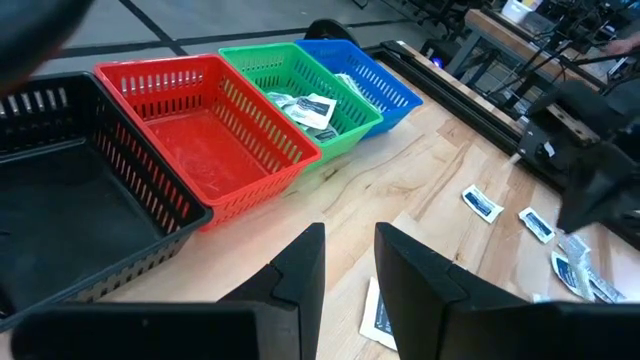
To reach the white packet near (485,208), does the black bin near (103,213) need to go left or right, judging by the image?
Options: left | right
right
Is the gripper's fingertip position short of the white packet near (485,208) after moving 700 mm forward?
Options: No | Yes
No
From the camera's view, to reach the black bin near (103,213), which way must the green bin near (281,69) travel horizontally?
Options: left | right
left
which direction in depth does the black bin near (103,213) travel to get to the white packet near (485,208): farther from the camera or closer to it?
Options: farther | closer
farther
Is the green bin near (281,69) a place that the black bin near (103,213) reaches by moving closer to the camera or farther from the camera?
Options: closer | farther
farther
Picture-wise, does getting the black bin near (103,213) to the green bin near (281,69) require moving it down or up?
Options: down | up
up
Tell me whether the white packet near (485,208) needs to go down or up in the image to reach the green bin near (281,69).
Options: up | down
up
